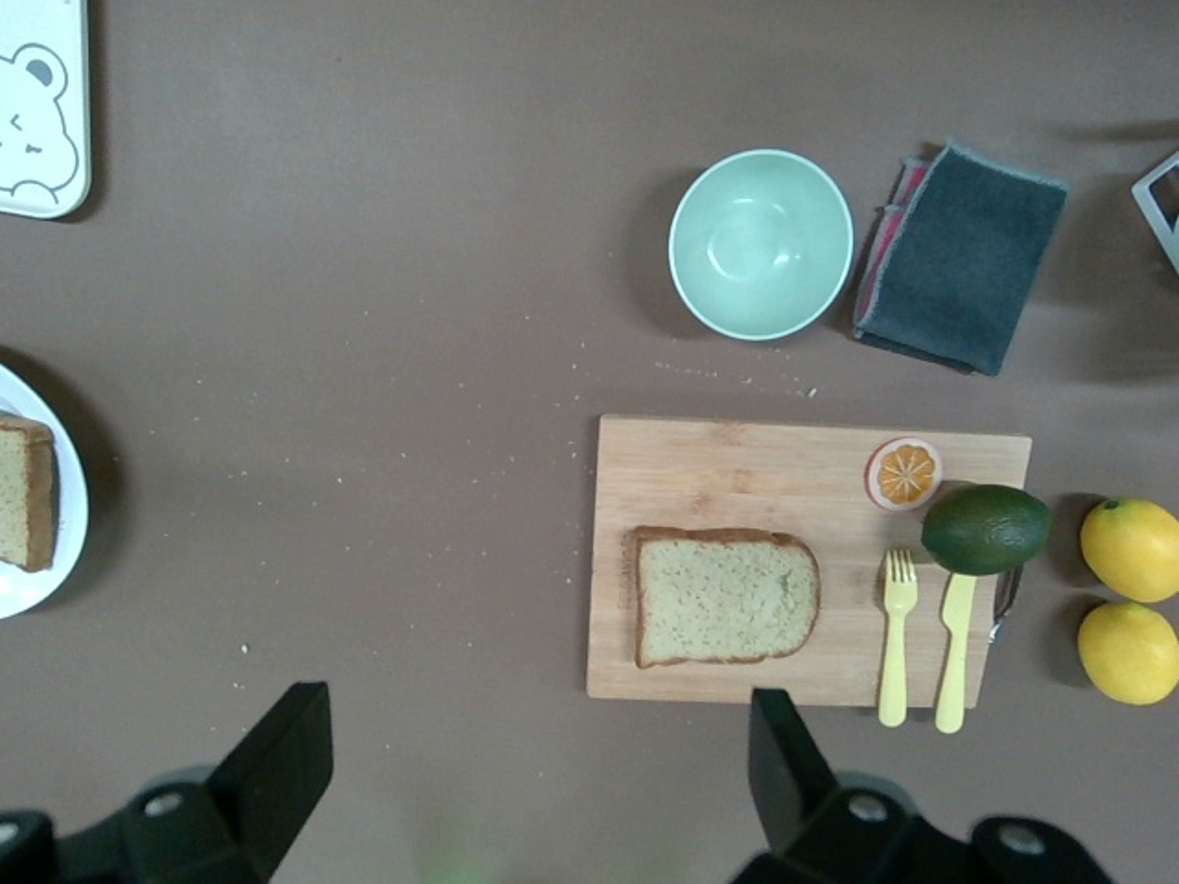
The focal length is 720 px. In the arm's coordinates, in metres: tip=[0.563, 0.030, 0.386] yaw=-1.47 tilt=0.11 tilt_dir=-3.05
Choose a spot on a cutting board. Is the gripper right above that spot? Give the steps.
Cutting board: pixel (686, 474)
Spot straight below the gripper: (574, 407)
Error right in the image: about 0.084 m
Error up in the image: about -0.050 m
Image right, in the arm's axes = (cos(yaw), sin(yaw)) = (cos(-1.47), sin(-1.47)) = (0.101, -0.995)
Image up, in the arm's axes = (-sin(yaw), cos(yaw)) = (0.995, 0.101)
Move = error right * image right + error up * image up = 0.084 * (0.101, -0.995) + (-0.050) * (0.995, 0.101) = (-0.041, -0.089) m
New position = tip + move = (0.563, 0.030) + (-0.041, -0.089) = (0.522, -0.059) m
Distance to move = sqrt((-0.041)^2 + (-0.089)^2) = 0.098 m
Lined up (within 0.02 m)? 0.098 >= 0.02, so no
